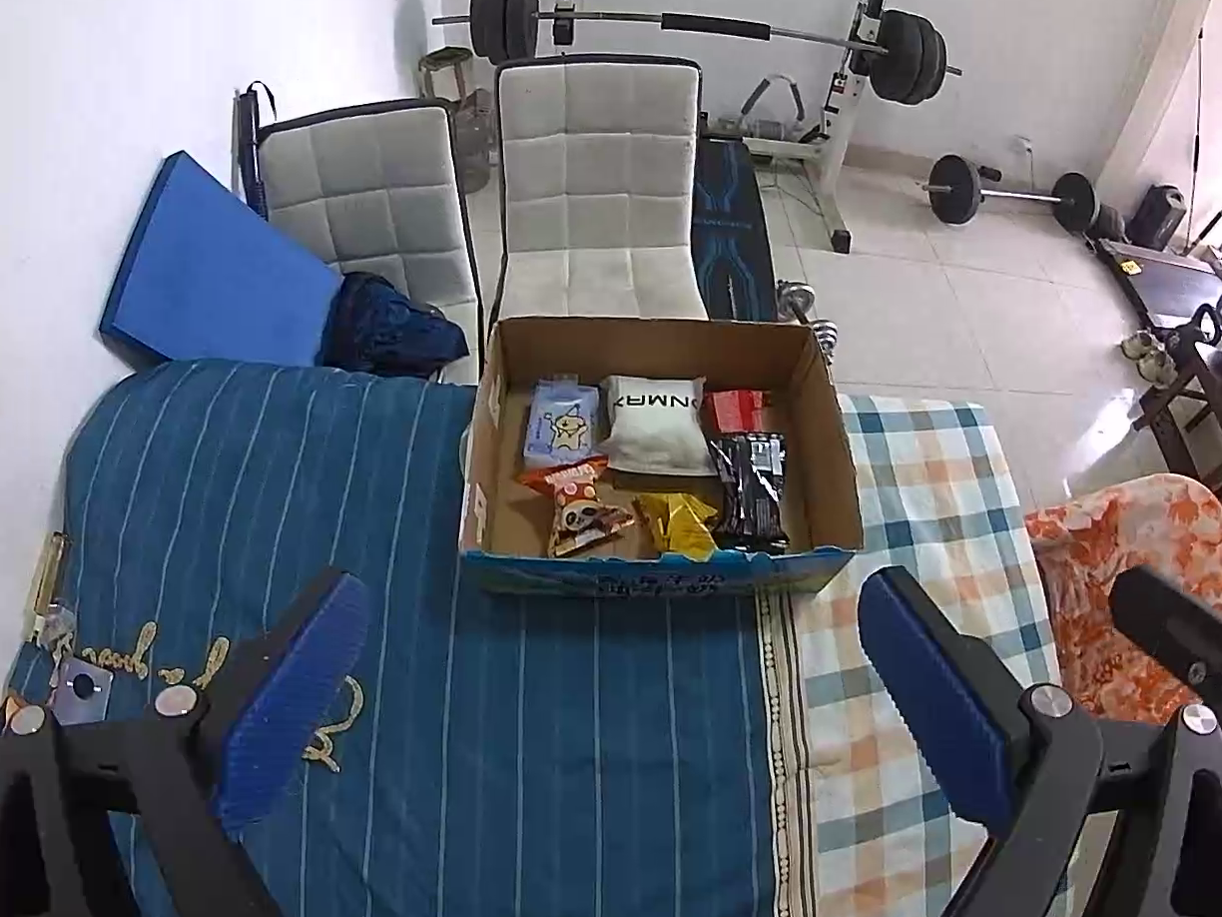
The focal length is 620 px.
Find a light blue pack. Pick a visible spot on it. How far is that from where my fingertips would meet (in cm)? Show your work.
Where the fingertips would meet: at (608, 552), depth ≈ 13.1 cm
Light blue pack: at (558, 426), depth ≈ 61.2 cm
Ahead = object depth - fingertip depth = 61.2 - 13.1 = 48.1 cm
Right of the fingertips ≈ -5.1 cm
Down from the fingertips ≈ -0.1 cm
Straight-line distance = √(ahead² + right² + down²) = √(48.1² + (-5.1)² + (-0.1)²) = 48.4 cm
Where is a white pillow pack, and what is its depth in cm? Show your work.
Pixel: (658, 418)
Opposite edges: (657, 474), (661, 379)
Size in the image = √((661 - 657)² + (474 - 379)²) = 95 px
Actual size ≈ 9.7 cm
Distance = focal length × actual size / size in the image = 620 × 9.7 / 95 = 63.3 cm
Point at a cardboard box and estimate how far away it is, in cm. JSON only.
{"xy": [831, 433], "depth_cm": 56.2}
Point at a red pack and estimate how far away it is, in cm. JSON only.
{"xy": [738, 403], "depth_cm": 64.1}
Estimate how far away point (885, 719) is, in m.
0.478
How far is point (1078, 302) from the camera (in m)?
1.958
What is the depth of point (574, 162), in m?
1.147
